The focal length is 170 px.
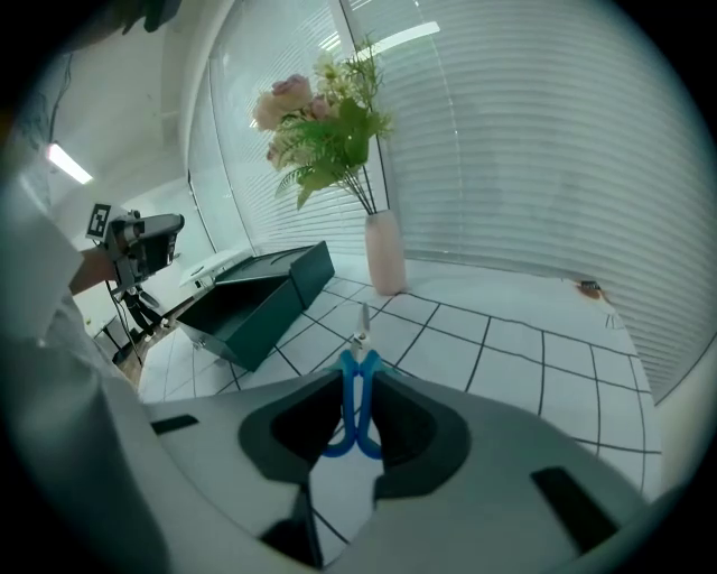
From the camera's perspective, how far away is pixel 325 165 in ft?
0.50

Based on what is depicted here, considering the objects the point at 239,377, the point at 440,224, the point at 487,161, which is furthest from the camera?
the point at 440,224

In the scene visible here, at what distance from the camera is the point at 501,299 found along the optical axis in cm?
20.2

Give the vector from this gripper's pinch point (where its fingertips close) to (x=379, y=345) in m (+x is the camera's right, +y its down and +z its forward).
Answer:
(0.031, 0.017, 0.083)

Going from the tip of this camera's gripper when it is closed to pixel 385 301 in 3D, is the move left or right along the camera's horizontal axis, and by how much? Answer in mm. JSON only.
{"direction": "right", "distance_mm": 50}

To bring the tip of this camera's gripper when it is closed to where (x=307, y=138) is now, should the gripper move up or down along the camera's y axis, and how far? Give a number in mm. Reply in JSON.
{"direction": "up", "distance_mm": 188}

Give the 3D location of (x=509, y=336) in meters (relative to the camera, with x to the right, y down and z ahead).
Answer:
(0.172, 0.058, 0.151)

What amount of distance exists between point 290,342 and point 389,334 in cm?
13.4

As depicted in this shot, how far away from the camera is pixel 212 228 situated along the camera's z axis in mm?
1941

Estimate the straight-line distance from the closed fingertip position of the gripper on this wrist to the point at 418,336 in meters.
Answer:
0.11

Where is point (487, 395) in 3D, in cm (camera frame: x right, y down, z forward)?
(11.3, 9.6, 11.1)

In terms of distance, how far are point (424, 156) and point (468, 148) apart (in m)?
0.09

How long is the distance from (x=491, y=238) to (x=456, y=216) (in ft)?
0.27

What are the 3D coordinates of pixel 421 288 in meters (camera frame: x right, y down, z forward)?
(0.106, 0.004, 0.273)

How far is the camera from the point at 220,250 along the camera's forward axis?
7.262 ft

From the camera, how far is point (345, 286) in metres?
0.33

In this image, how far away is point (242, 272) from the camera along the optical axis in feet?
1.08

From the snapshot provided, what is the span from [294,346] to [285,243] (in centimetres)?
71.6

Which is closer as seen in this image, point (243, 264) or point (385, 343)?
point (385, 343)

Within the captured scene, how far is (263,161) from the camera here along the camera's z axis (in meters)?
0.57

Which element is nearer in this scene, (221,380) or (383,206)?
(221,380)

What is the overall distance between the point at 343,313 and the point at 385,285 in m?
0.08

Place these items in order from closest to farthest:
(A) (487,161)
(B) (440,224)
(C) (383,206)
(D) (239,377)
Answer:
(D) (239,377), (A) (487,161), (B) (440,224), (C) (383,206)

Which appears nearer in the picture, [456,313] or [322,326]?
[456,313]

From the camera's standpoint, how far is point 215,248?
2.96 metres

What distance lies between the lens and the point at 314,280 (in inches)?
12.24

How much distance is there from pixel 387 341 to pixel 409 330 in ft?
0.10
